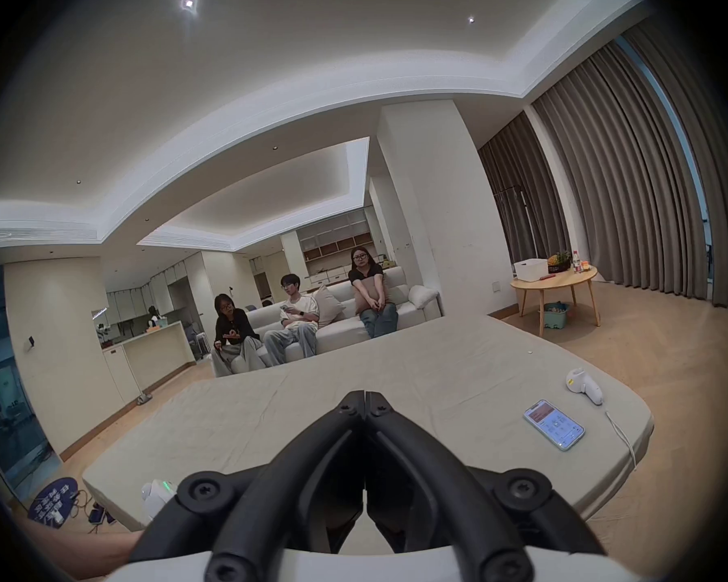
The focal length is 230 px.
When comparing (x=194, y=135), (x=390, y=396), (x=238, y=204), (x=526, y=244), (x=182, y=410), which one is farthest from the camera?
(x=238, y=204)

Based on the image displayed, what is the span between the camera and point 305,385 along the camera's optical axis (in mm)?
926

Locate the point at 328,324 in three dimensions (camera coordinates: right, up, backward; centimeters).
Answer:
(-40.6, -38.2, -258.3)

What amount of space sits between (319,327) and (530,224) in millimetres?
3466

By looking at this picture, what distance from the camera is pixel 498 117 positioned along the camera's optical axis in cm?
223.5

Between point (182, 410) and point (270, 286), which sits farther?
point (270, 286)

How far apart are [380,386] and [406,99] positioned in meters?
2.442

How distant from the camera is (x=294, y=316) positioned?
8.136 ft

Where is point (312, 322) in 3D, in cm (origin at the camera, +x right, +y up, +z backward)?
(-57.2, -34.6, -250.5)

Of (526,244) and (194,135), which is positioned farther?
(526,244)

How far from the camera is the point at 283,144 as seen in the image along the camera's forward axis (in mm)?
2021

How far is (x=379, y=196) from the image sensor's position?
3.888 m

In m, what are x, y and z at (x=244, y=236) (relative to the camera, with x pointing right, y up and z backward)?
(-3.234, 1.499, -5.665)

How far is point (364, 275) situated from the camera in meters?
2.537

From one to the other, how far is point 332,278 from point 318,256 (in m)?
0.701

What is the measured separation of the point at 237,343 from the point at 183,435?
1792 millimetres

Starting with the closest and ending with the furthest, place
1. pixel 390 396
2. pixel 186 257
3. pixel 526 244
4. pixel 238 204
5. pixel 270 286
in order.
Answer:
pixel 390 396 < pixel 526 244 < pixel 238 204 < pixel 186 257 < pixel 270 286

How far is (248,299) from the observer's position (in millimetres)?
6323

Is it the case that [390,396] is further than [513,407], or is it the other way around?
[390,396]

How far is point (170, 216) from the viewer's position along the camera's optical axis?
232.3cm

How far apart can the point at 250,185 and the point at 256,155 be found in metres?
1.400

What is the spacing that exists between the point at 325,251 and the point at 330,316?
12.282ft

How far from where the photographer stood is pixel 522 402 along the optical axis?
437 mm
